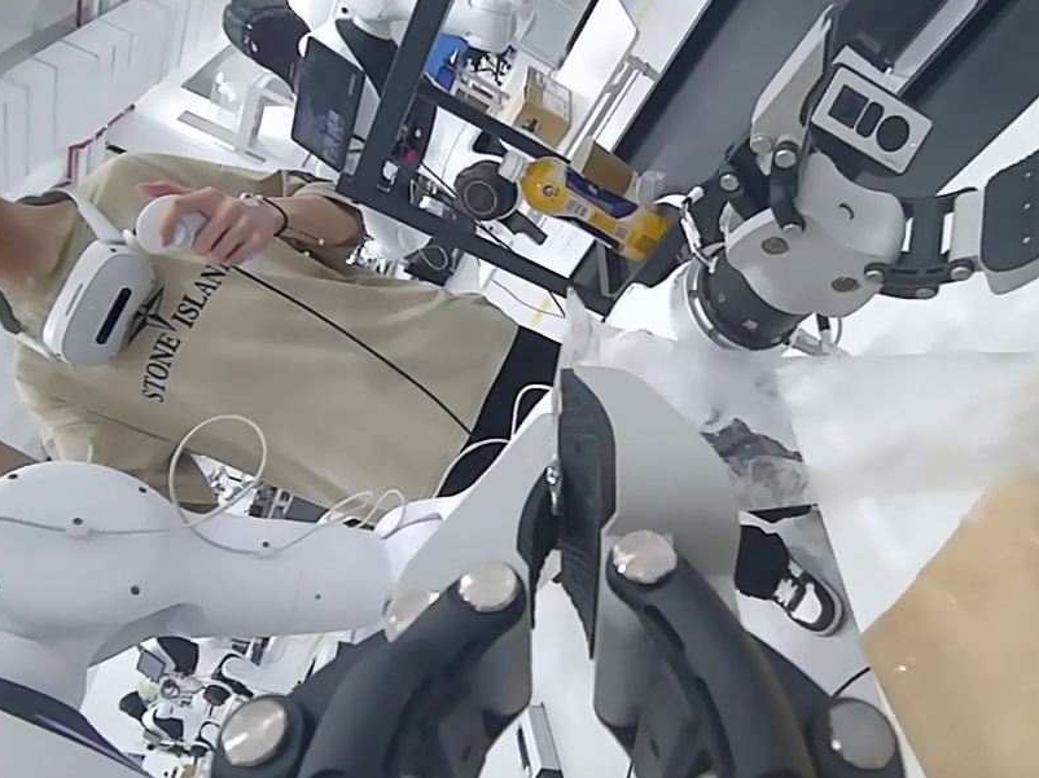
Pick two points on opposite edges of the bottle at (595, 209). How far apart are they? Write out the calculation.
Actual size ≈ 16.8 cm
Opposite edges: (525, 172), (658, 243)
Size in the image = √((658 - 525)² + (243 - 172)²) = 151 px
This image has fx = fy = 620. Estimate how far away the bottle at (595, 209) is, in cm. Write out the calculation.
Depth = focal length · actual size / size in the image = 620 · 16.8 / 151 = 69.0 cm
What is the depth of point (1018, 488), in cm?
23.1
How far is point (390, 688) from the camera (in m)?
0.069
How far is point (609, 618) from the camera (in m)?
0.084
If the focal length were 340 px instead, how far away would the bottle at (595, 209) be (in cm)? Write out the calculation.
Depth = focal length · actual size / size in the image = 340 · 16.8 / 151 = 37.8 cm
